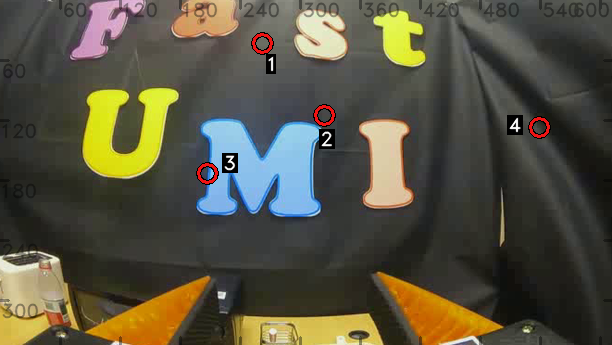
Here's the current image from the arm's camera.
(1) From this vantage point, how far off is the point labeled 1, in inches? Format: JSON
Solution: {"estimate_in": 34.5}
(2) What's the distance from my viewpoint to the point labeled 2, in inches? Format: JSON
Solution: {"estimate_in": 34.1}
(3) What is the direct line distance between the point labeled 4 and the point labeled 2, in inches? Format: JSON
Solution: {"estimate_in": 27.0}
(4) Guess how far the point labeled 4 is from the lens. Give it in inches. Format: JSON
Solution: {"estimate_in": 27.3}
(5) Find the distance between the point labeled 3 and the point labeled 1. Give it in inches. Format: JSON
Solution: {"estimate_in": 19.9}
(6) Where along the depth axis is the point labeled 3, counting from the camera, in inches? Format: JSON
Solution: {"estimate_in": 31.2}
